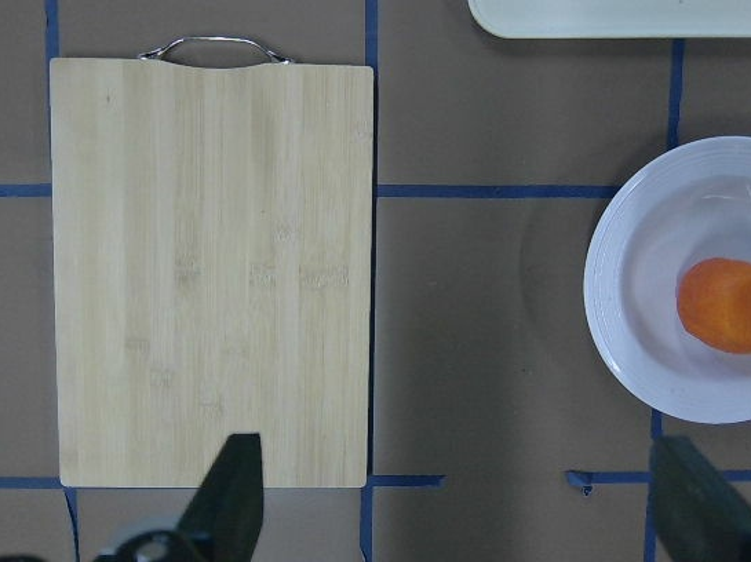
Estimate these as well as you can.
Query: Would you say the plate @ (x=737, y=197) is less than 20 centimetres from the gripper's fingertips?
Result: no
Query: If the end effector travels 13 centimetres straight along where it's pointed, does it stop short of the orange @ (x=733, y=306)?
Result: yes
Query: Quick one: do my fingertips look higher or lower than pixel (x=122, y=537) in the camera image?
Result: higher
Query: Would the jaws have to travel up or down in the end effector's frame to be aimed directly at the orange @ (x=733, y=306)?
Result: down
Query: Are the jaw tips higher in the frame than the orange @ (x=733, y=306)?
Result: no
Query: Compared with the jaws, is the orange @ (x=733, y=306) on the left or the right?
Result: right
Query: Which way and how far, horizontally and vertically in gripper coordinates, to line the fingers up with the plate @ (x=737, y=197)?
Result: right: 25.3 centimetres, then up: 4.7 centimetres
